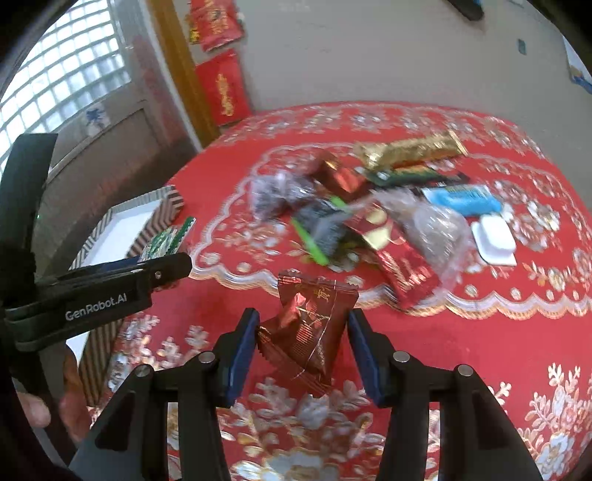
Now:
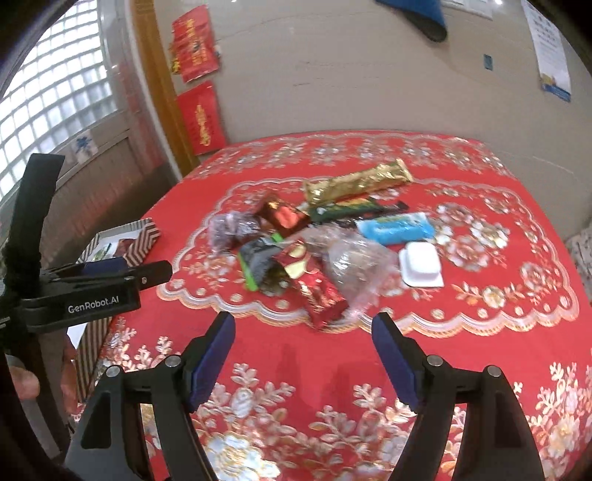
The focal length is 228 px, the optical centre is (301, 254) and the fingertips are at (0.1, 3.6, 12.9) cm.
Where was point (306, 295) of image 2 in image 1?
[393, 269]
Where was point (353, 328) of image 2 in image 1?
[441, 310]
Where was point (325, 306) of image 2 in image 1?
[414, 283]
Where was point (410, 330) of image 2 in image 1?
[495, 311]
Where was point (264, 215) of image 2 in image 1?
[320, 176]
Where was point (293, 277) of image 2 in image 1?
[375, 247]
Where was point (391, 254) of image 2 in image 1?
[467, 226]
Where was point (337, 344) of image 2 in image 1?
[426, 329]
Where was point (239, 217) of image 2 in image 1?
[289, 178]
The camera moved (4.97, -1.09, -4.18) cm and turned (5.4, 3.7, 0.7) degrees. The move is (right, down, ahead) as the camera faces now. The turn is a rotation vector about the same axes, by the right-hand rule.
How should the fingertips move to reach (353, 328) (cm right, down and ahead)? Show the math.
In image 1: (441, 310)
Lens distortion: too large to triangulate
Estimated depth ≈ 18.6 cm
Right of the camera ≈ 4.5 cm
Down from the camera ≈ 6.4 cm
From the fingertips = (right, down, depth) - fingertips = (4.5, 6.4, 18.6) - (0.1, 3.6, 12.9) = (4.4, 2.8, 5.7) cm
Between the fingers? no
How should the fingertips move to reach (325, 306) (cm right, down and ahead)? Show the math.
In image 1: (414, 283)
Lens distortion: too large to triangulate
Estimated depth ≈ 18.8 cm
Right of the camera = (x - centre x) * depth / focal length = (325 - 301) * 18.8 / 228 = 2.0 cm
Down from the camera = (y - centre y) * depth / focal length = (306 - 254) * 18.8 / 228 = 4.3 cm
From the fingertips = (right, down, depth) - fingertips = (2.0, 4.3, 18.8) - (0.1, 3.6, 12.9) = (1.9, 0.7, 5.9) cm
Between the fingers? no
